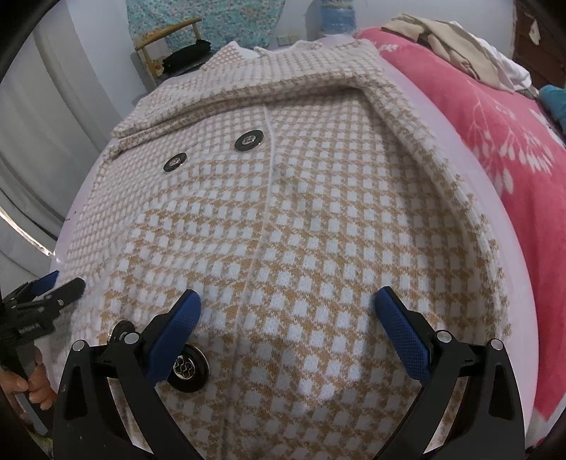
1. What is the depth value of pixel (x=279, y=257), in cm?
11.5
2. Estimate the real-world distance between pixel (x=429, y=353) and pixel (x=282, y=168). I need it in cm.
13.8
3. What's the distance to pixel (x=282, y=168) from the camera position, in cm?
14.7
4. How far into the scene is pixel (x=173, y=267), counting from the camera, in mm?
122
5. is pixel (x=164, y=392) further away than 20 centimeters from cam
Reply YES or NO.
NO
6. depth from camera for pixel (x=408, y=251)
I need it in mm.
107
